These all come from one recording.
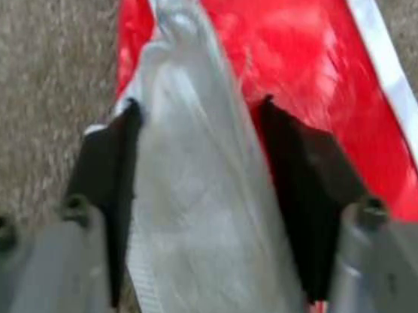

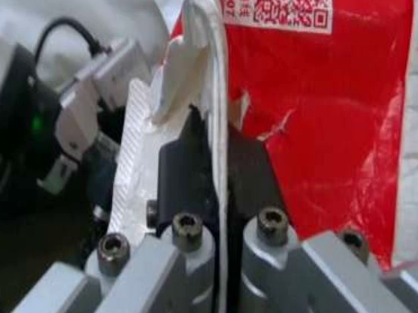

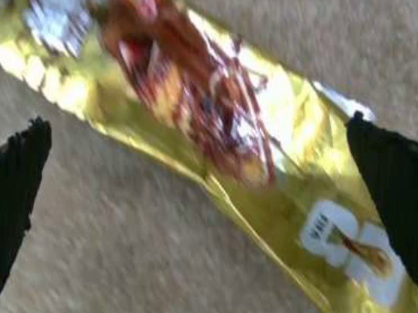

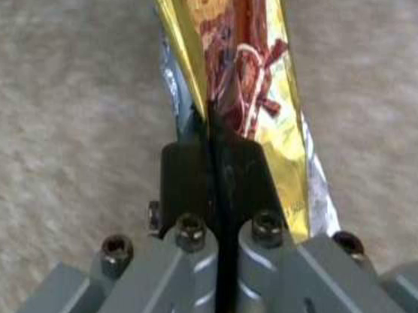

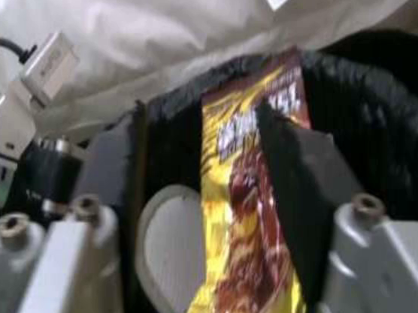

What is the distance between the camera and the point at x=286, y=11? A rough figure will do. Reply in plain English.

The distance between the lens and the point at x=286, y=11 is 18 inches.

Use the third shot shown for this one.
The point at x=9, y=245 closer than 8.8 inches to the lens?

yes

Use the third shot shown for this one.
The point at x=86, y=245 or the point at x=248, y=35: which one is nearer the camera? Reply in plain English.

Of the point at x=86, y=245 and the point at x=248, y=35, the camera is closer to the point at x=86, y=245.

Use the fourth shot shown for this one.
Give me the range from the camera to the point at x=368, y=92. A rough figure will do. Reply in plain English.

Judging by eye, the point at x=368, y=92 is 7 inches from the camera.

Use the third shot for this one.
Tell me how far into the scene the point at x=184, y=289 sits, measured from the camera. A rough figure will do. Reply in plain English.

Judging by eye, the point at x=184, y=289 is 5 inches from the camera.

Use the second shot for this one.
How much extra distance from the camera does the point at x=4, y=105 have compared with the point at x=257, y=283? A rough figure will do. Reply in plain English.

The depth gap between the point at x=257, y=283 and the farther point at x=4, y=105 is 5 inches.

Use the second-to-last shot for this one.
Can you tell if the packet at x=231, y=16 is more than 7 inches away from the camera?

no

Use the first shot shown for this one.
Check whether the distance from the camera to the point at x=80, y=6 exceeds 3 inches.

yes

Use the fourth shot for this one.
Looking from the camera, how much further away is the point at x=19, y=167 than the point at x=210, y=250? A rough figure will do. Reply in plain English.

The depth of the point at x=19, y=167 exceeds that of the point at x=210, y=250 by 1 inch.

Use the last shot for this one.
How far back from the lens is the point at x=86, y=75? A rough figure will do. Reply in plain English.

Relative to the camera, the point at x=86, y=75 sits at a depth of 17 inches.

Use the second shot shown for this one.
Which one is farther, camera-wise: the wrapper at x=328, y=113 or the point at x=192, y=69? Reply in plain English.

Of the wrapper at x=328, y=113 and the point at x=192, y=69, the camera is farther from the wrapper at x=328, y=113.

